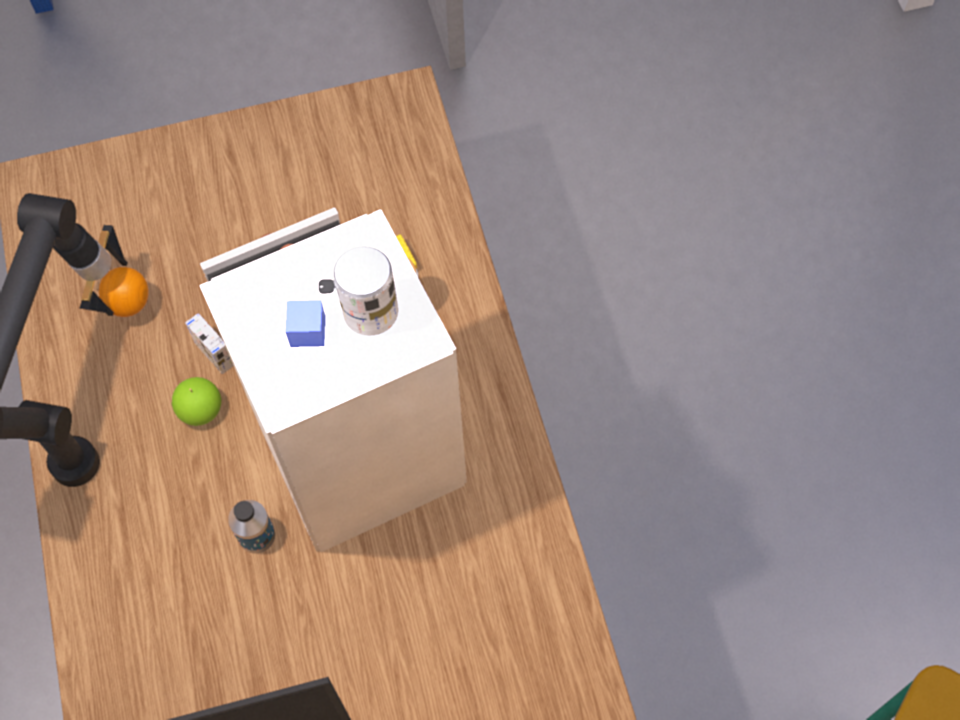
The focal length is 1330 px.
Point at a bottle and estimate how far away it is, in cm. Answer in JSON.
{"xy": [251, 526], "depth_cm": 201.7}
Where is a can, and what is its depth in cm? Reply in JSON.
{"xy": [366, 290], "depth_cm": 162.9}
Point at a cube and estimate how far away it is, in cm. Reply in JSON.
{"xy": [305, 323], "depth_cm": 168.4}
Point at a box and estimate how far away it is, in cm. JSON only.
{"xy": [209, 343], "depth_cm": 217.5}
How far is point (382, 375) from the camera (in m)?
1.70
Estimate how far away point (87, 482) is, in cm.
215.2
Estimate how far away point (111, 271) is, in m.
2.21
